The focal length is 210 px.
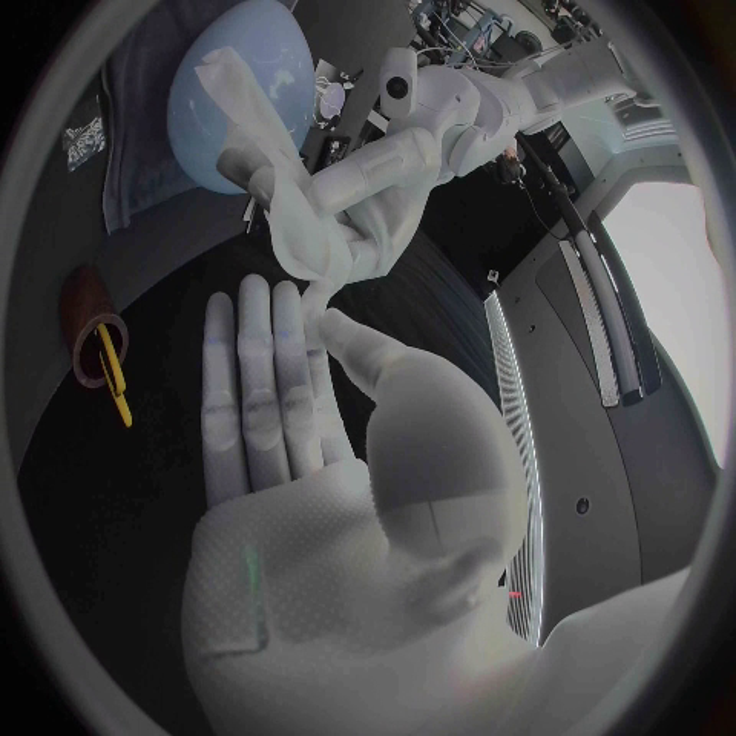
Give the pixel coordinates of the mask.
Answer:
[246,108]

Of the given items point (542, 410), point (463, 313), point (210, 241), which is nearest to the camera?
point (210, 241)

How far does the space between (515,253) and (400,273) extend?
6.584 feet

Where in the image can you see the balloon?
(276, 71)

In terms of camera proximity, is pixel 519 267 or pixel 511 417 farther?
pixel 519 267

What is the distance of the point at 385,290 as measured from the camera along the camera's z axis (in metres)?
1.187

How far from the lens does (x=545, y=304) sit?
1.508 meters

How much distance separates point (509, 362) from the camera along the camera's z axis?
1.658 meters

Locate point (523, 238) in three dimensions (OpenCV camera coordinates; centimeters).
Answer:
(211.0, -135.2, 199.4)

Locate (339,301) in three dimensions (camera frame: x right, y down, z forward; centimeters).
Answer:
(-10.3, -24.1, 91.1)

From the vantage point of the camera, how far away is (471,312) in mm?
1965

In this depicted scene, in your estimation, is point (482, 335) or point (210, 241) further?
point (482, 335)

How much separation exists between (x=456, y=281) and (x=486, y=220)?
859 millimetres

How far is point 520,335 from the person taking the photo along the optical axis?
1676 mm

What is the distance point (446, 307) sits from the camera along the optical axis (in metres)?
1.612

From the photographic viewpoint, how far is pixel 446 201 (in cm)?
206.1

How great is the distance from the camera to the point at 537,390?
128.2 centimetres

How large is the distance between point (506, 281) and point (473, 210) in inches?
33.70

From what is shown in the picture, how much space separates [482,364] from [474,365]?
182 millimetres
